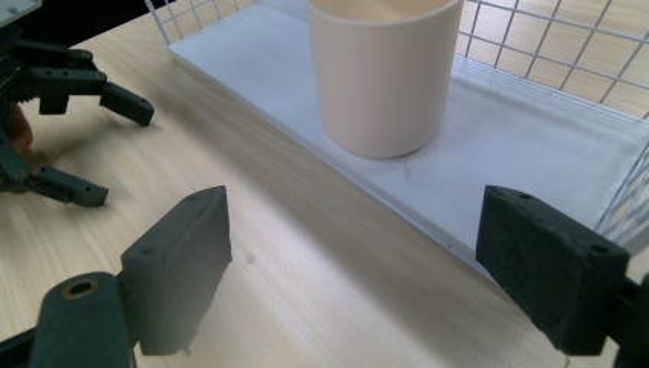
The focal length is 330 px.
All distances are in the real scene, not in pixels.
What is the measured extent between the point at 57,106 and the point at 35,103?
0.105m

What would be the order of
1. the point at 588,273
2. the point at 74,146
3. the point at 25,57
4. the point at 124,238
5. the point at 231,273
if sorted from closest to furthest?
the point at 588,273
the point at 231,273
the point at 124,238
the point at 25,57
the point at 74,146

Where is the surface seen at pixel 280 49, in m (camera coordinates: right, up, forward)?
(-0.042, 0.130, 0.323)

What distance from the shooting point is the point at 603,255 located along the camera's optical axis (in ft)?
0.208

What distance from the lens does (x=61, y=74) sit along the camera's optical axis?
24.8cm

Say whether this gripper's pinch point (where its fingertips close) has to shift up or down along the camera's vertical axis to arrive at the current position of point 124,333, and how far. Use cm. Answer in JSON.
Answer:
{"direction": "down", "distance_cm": 1.6}

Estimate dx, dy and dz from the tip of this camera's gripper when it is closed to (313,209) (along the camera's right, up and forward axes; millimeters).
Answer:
(-16, -10, 107)

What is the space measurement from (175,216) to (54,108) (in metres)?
0.272

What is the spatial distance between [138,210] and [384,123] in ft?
0.591

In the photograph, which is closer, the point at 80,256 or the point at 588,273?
the point at 588,273

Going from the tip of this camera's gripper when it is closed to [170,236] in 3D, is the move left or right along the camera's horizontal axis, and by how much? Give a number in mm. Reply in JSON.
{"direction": "left", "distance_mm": 42}

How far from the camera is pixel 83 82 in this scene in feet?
0.843

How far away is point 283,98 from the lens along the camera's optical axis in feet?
0.892

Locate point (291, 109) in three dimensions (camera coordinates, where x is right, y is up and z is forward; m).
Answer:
(-0.025, 0.058, 0.262)

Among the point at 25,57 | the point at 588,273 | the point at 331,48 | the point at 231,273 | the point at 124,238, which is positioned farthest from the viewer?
the point at 25,57

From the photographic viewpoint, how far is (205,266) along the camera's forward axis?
82mm

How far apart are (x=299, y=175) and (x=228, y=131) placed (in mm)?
83

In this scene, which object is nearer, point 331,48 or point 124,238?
point 331,48

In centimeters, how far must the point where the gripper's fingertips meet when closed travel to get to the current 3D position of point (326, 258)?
9.2

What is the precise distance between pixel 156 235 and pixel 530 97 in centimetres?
26.4

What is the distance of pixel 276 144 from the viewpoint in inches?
10.32

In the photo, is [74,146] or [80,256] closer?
[80,256]

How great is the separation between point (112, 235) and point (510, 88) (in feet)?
1.001

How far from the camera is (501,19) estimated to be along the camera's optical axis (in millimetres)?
343

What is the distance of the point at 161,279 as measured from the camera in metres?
0.064

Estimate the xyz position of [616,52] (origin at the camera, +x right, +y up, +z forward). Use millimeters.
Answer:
(255, 114, 289)

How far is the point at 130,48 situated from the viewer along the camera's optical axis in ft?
1.287
